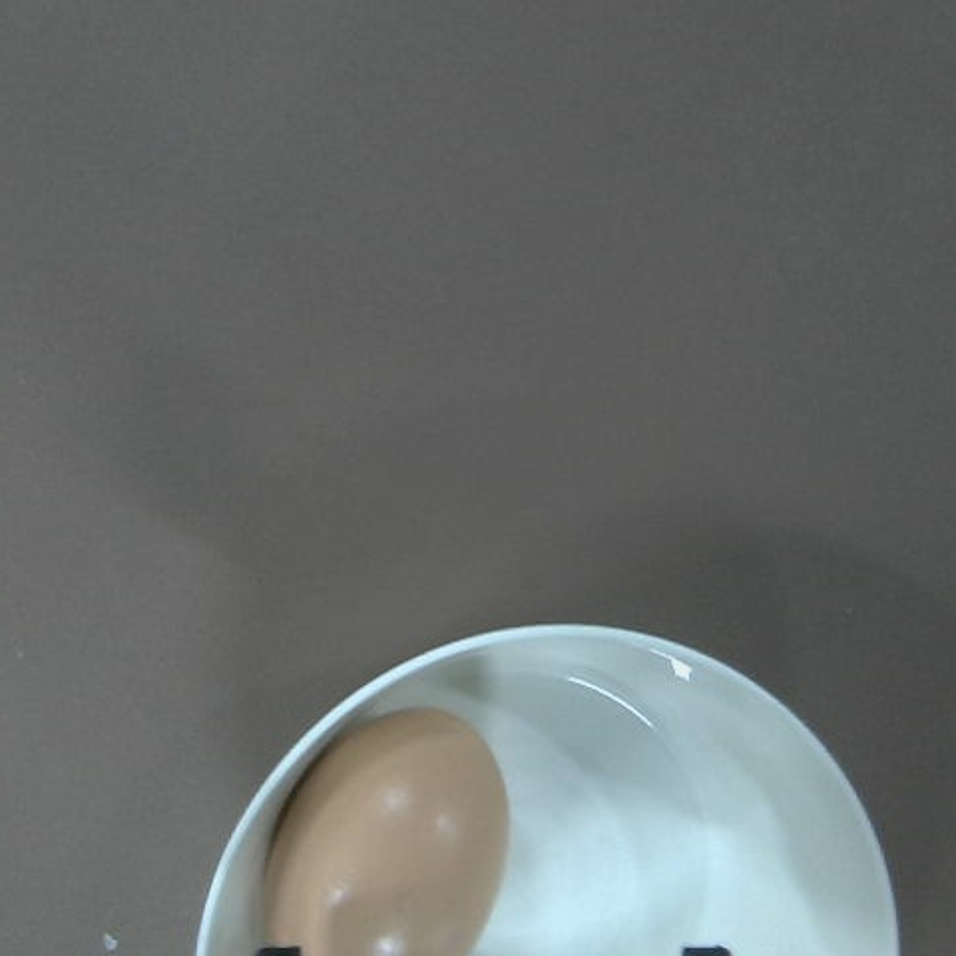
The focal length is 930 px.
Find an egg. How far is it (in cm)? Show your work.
Pixel: (391, 837)
Edges: (275, 832), (506, 832)
Span in pixels = 506 - 275 = 231 px
Physical span: about 4.2 cm
Distance = focal length * physical span / span in pixels = 930 * 4.2 / 231 = 16.9 cm
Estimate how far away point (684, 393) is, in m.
0.201
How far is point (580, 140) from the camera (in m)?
0.200
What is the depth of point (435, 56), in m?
0.197
